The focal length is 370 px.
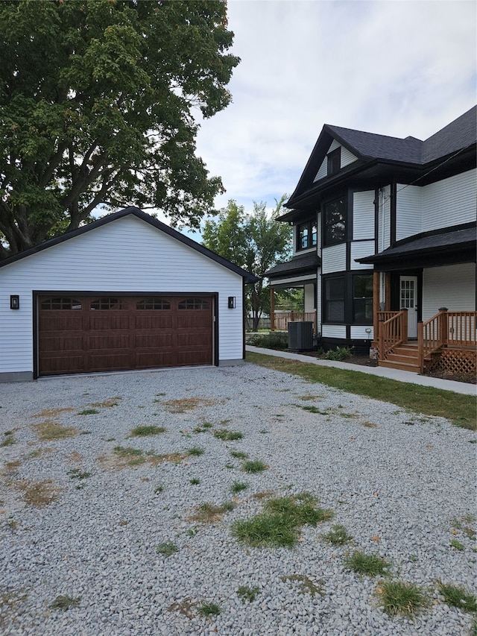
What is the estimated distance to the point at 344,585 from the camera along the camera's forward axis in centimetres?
209

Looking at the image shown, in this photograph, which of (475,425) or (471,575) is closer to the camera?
(471,575)

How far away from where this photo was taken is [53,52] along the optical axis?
1079cm

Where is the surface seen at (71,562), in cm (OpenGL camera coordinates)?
(-105, -154, -232)

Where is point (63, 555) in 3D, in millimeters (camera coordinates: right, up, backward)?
(-1136, -1540, -2396)

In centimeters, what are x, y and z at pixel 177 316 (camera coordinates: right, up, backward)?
(-178, 4, -1069)

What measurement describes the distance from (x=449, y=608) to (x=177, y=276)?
9558mm

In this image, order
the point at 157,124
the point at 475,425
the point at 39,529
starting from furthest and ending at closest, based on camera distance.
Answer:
the point at 157,124 → the point at 475,425 → the point at 39,529

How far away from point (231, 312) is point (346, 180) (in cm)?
585

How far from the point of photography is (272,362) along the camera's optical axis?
37.7 ft

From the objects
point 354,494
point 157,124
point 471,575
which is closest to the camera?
point 471,575

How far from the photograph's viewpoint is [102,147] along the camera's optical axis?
1233 centimetres

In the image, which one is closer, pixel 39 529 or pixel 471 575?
pixel 471 575

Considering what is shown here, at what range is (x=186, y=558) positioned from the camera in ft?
7.70

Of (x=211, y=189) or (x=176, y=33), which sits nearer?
(x=176, y=33)

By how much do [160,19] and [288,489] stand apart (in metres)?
14.1

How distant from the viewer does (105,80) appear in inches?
424

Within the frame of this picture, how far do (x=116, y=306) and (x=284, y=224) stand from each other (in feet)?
68.0

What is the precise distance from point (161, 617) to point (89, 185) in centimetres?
1685

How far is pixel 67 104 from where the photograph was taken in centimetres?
1113

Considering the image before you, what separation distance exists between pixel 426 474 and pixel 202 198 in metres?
14.7

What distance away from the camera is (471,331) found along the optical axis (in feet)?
28.4

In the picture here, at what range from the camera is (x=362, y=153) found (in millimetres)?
11859
